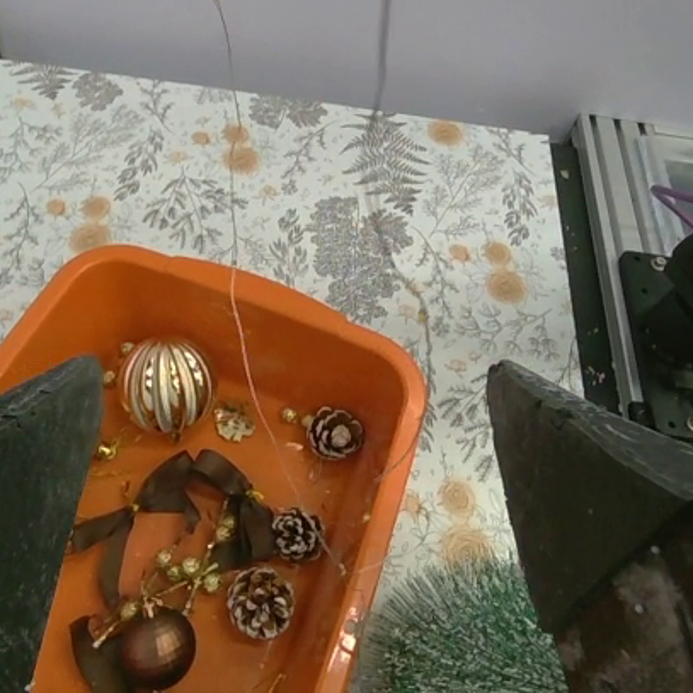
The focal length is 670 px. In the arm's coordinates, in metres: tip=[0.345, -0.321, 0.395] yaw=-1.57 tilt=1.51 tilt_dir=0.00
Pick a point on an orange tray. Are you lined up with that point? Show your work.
Orange tray: pixel (116, 293)
Spot straight below the gripper: (264, 649)
Gap right in the image ≈ -0.126 m
Gap up in the image ≈ 0.233 m
Image right, in the arm's axes = (cos(yaw), sin(yaw)) = (cos(-1.57), sin(-1.57)) = (0.001, -1.000)
Image up, in the arm's axes = (-sin(yaw), cos(yaw)) = (1.000, 0.001)
Move = gap right × image right + gap up × image up = -0.126 × (0.001, -1.000) + 0.233 × (1.000, 0.001) = (0.233, 0.126) m
Goal = tip + move = (0.345, -0.321) + (0.233, 0.126) = (0.578, -0.195) m
Distance to move = √(0.233² + 0.126²) = 0.265 m
Lined up (within 0.02 m)? 0.265 ≥ 0.02, so no
